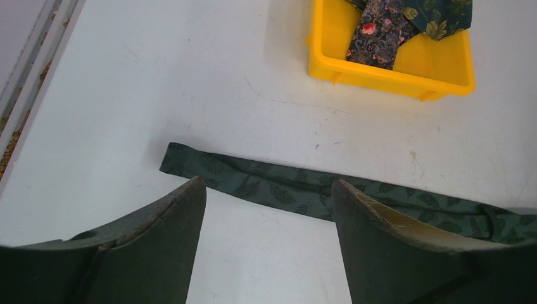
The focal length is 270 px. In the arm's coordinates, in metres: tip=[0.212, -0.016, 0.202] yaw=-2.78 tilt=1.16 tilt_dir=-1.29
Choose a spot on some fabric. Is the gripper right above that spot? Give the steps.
Fabric: at (291, 189)
Going straight down, the gripper lands at: (237, 208)
Offset right in the picture ≈ 0.067 m
Offset up in the picture ≈ 0.024 m
Picture right, in the arm's axes = (cos(yaw), sin(yaw)) = (cos(-2.78), sin(-2.78)) = (-0.935, -0.354)
Picture up, in the arm's axes = (-sin(yaw), cos(yaw)) = (0.354, -0.935)
Move = offset right × picture right + offset up × picture up = 0.067 × (-0.935, -0.354) + 0.024 × (0.354, -0.935) = (-0.054, -0.046) m
Target = tip + move = (0.212, -0.016) + (-0.054, -0.046) = (0.158, -0.062) m
Distance to move = √((-0.054)² + (-0.046)²) = 0.071 m
Lined up (within 0.02 m)? 0.071 ≥ 0.02, so no
